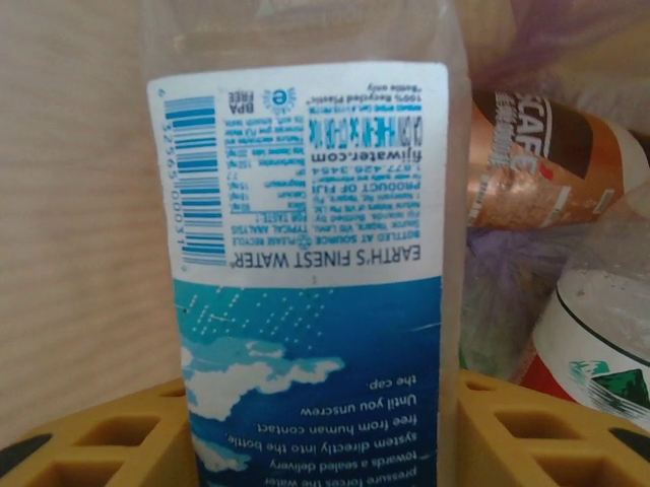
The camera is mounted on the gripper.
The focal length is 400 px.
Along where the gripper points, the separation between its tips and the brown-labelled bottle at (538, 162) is 3.1 inches.
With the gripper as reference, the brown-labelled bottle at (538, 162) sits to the right.
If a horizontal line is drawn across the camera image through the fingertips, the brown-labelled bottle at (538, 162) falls above it.
